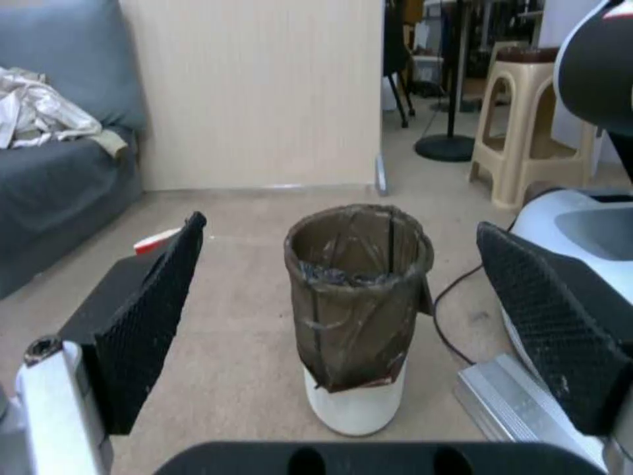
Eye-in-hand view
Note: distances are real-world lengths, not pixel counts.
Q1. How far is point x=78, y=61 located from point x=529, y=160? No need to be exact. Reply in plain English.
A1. Roughly 1.8 m.

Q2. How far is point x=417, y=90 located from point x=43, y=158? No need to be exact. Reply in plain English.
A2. Roughly 3.3 m.

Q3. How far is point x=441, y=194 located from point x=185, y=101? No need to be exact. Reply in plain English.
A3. Roughly 1.2 m.

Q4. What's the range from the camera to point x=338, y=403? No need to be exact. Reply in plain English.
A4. Roughly 0.5 m.

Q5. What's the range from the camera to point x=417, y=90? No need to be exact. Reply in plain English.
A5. Approximately 3.5 m.

